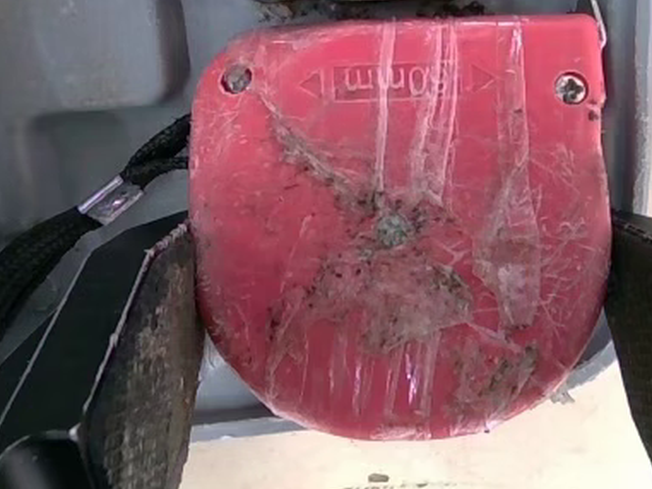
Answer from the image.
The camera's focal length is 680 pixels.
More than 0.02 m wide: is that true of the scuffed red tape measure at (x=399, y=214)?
Yes
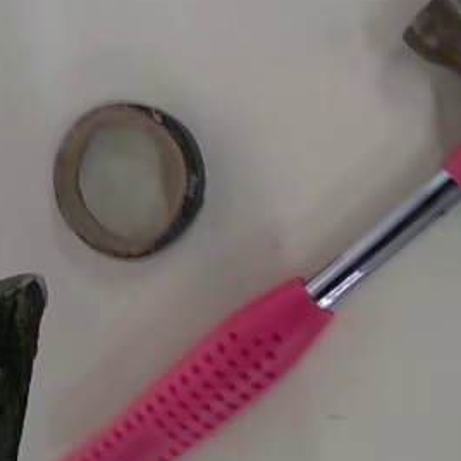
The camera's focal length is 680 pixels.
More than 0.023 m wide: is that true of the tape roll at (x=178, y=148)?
Yes
